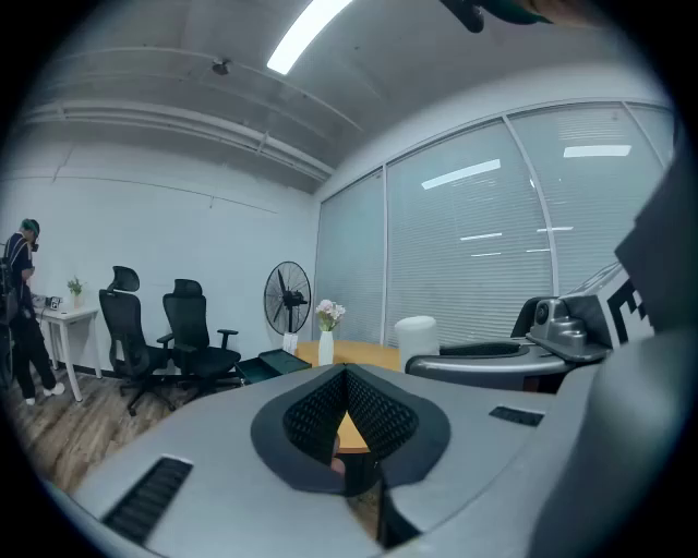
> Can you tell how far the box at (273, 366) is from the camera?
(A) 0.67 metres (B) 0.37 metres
(A) 0.67 metres
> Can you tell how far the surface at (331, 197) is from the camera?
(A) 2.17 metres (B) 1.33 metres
(A) 2.17 metres
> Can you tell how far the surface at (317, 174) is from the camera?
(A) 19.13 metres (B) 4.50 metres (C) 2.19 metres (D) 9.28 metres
(C) 2.19 metres
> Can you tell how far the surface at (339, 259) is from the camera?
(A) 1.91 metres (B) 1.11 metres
(A) 1.91 metres
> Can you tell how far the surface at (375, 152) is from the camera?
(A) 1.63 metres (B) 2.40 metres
(A) 1.63 metres
